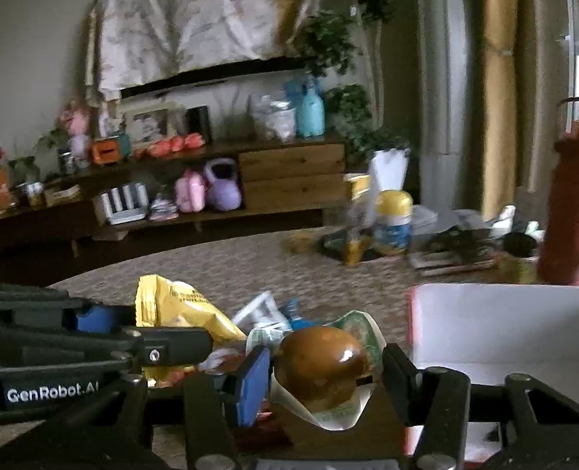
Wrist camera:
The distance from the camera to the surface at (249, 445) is 0.33 m.
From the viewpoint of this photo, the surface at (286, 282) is 0.62 m away.
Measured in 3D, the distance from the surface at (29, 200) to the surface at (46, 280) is 0.53 m.
